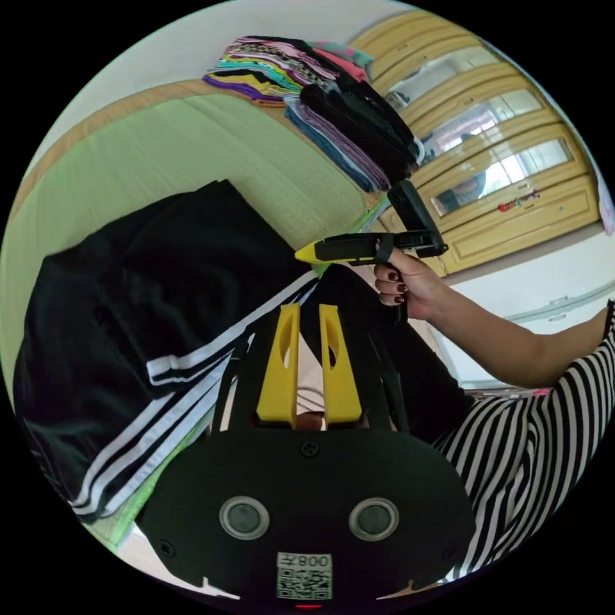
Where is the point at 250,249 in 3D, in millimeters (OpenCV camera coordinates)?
(-74, -80, 210)

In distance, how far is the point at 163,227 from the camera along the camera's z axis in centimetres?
16.4

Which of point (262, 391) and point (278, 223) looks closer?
point (262, 391)

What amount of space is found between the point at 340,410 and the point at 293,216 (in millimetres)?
327

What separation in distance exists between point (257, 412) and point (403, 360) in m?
0.26

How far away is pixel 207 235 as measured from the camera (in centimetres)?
18.9

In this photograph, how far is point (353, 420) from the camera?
0.06m

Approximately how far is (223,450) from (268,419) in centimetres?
2.1

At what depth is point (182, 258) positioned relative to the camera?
0.17 m

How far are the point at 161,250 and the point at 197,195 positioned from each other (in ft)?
0.31

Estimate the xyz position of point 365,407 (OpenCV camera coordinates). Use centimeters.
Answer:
(2.2, 3.7, 6.3)

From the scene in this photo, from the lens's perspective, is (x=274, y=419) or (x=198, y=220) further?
(x=198, y=220)

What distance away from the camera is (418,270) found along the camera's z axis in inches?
7.29

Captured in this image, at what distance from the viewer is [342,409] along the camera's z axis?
6.3 cm

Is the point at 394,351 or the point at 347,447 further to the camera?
the point at 394,351

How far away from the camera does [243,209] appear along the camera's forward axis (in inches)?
8.62

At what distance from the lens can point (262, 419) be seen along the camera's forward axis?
0.199 ft

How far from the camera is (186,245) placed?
0.17 meters

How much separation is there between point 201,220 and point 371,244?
0.691 feet

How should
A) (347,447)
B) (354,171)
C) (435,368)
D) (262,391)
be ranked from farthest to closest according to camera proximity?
(354,171)
(435,368)
(262,391)
(347,447)

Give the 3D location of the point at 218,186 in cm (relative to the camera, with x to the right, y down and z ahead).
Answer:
(-13.6, -19.0, 20.9)

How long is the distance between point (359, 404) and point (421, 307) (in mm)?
201

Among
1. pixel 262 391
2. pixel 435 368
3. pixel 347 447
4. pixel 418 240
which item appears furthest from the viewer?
pixel 435 368
